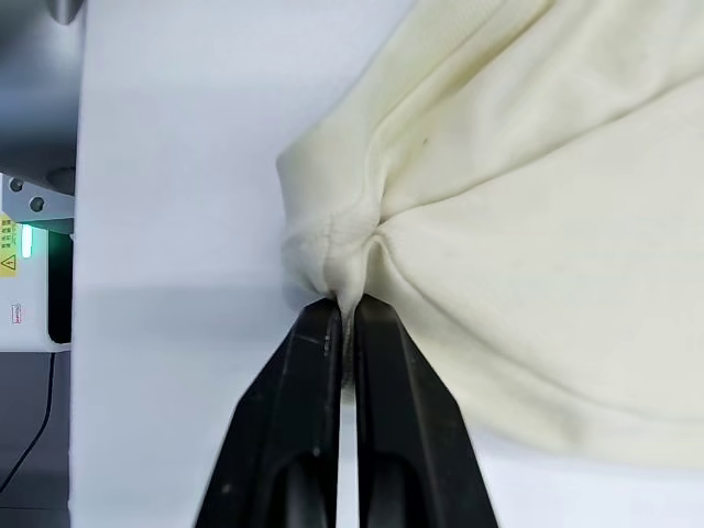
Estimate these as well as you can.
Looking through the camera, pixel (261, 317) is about 3 inches away.
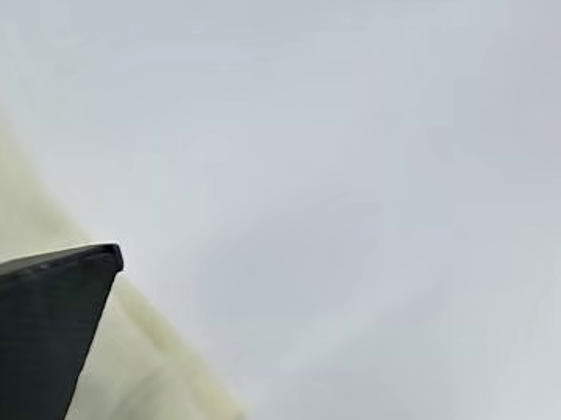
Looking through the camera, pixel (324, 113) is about 8 inches away.
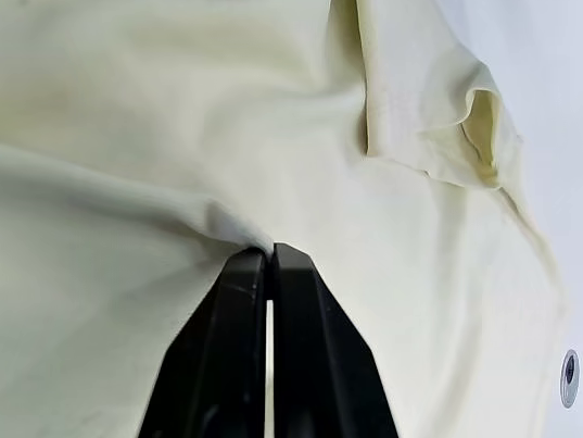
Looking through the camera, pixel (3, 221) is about 3 inches away.
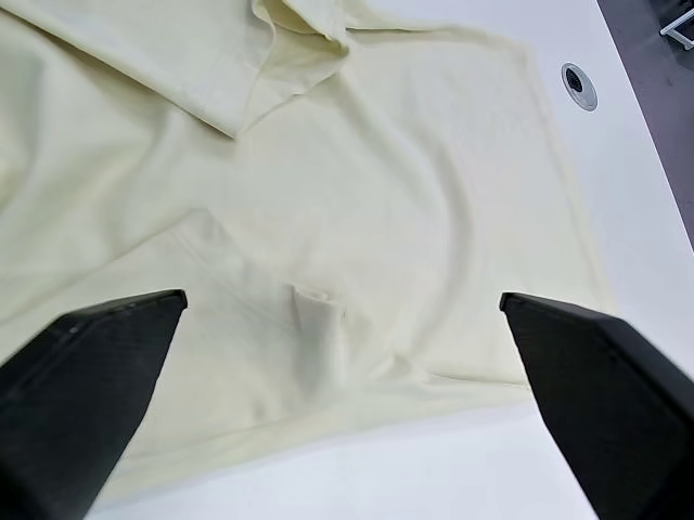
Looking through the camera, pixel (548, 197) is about 11 inches away.
